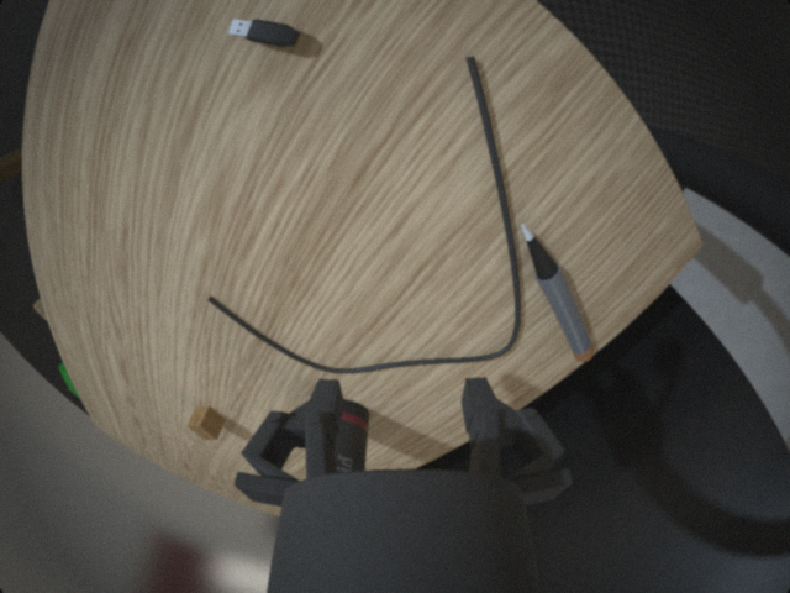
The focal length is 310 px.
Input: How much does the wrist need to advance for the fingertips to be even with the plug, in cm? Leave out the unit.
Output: 6.7
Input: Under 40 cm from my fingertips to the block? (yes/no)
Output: yes
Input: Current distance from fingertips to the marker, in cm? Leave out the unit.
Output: 11.5
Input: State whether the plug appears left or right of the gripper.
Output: left
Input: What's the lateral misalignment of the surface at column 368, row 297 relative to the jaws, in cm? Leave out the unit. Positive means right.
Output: -2.1
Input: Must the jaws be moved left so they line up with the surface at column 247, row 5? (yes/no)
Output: yes
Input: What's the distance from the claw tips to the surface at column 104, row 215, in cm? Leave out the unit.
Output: 25.6
